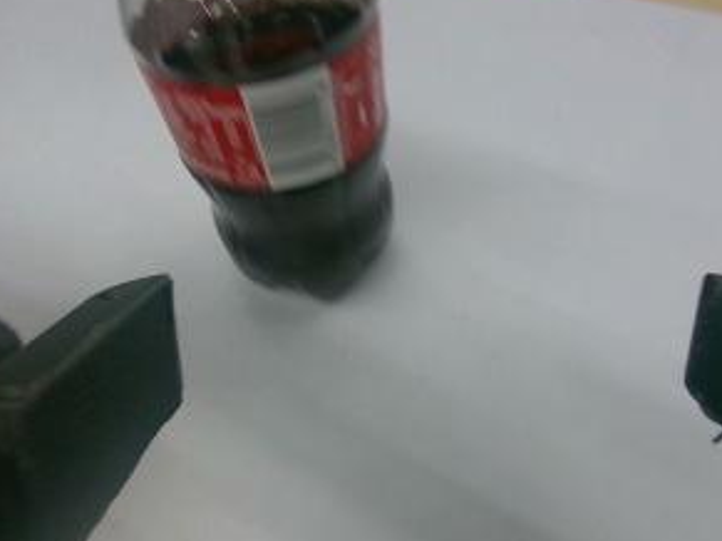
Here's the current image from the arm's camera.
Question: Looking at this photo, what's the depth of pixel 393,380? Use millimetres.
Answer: 177 mm

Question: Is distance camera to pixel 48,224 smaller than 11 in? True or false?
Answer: True

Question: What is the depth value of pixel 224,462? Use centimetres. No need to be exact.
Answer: 17 cm

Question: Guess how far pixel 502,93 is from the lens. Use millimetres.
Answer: 256 mm

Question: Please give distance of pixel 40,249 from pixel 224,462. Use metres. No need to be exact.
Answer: 0.12 m

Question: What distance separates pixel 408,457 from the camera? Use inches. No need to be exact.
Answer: 6 in

